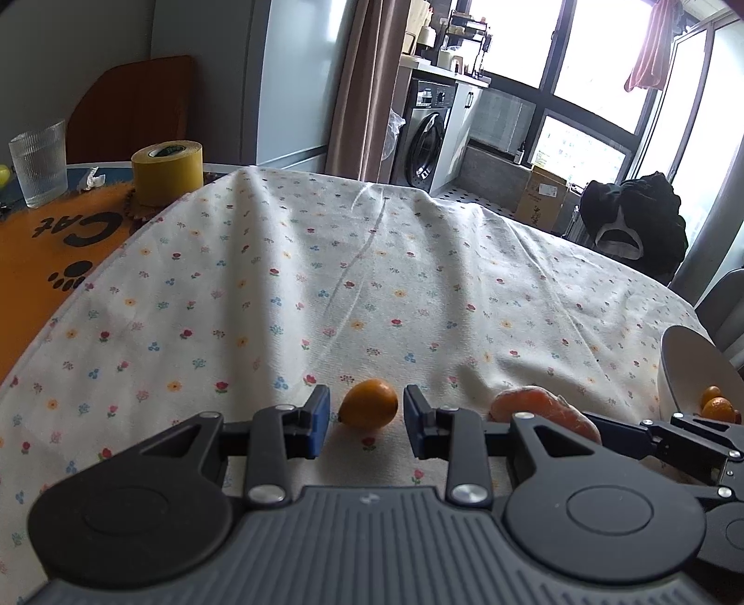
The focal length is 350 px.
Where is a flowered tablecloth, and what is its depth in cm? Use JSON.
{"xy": [372, 279], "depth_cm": 25.8}
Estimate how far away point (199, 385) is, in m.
0.163
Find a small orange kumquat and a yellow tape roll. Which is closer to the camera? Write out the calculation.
Small orange kumquat: at (368, 410), depth ~ 15.7 cm
Yellow tape roll: at (168, 172), depth ~ 28.2 cm
Depths: 15.7 < 28.2
Closer: small orange kumquat
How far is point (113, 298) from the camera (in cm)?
18.6
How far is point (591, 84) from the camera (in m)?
1.716
